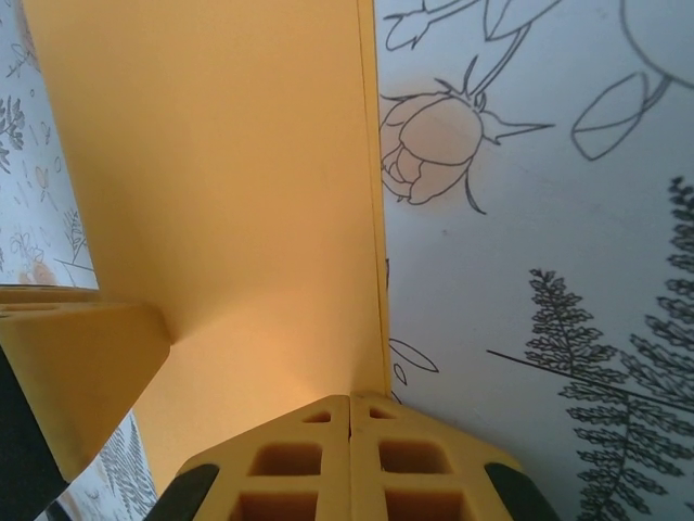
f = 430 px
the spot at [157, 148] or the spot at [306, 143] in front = The spot at [306, 143].
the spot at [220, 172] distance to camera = 9.5 centimetres.
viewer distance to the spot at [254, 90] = 8.3 centimetres.
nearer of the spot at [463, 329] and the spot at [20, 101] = The spot at [463, 329].
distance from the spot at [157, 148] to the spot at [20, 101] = 11.4 centimetres.
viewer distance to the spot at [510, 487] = 5.8 centimetres.
